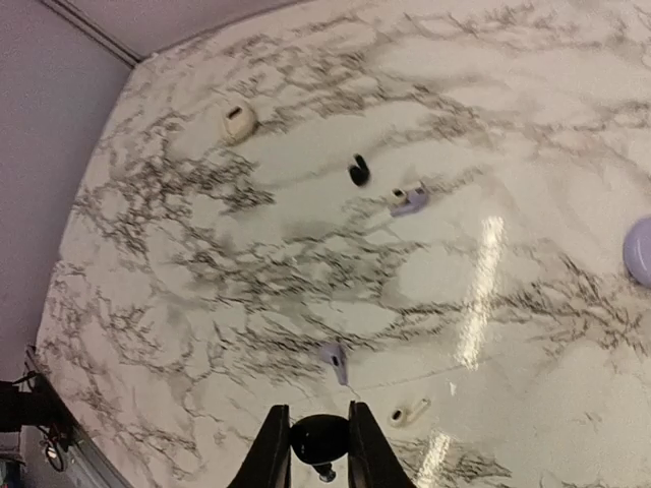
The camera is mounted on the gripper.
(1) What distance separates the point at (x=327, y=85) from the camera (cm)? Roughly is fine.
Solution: 35 centimetres
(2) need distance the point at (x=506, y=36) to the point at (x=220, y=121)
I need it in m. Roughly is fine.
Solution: 0.35 metres
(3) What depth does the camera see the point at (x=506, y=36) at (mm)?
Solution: 270 millimetres
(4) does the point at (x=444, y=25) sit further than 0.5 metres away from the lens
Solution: no
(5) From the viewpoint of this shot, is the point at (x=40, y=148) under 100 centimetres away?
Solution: yes
